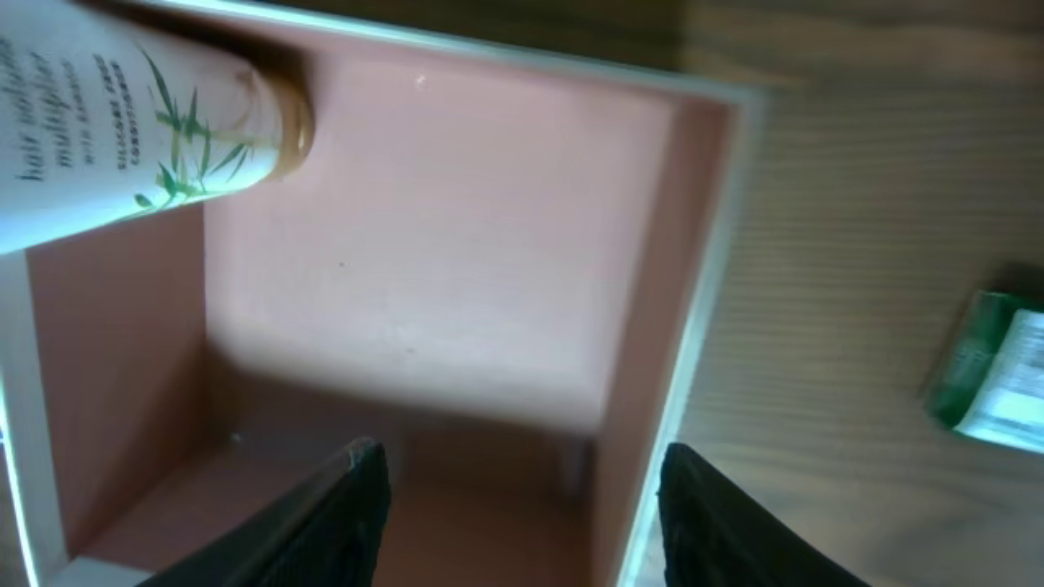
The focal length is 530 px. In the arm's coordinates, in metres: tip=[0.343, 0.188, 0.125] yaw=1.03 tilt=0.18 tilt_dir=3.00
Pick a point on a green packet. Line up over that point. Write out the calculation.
Green packet: at (987, 377)
Spot straight below the gripper: (541, 291)
Error right in the image ≈ 0.166 m
Error up in the image ≈ -0.023 m
Image right, in the arm's axes = (cos(yaw), sin(yaw)) = (cos(1.03), sin(1.03)) = (0.515, 0.857)
Image up, in the arm's axes = (-sin(yaw), cos(yaw)) = (-0.857, 0.515)
Move = error right · image right + error up · image up = 0.166 · (0.515, 0.857) + (-0.023) · (-0.857, 0.515) = (0.105, 0.130) m
New position = tip + move = (0.343, 0.188) + (0.105, 0.130) = (0.448, 0.318) m
Distance to move = √(0.105² + 0.130²) = 0.167 m
Lined up before moving (within 0.02 m)? 0.167 ≥ 0.02, so no
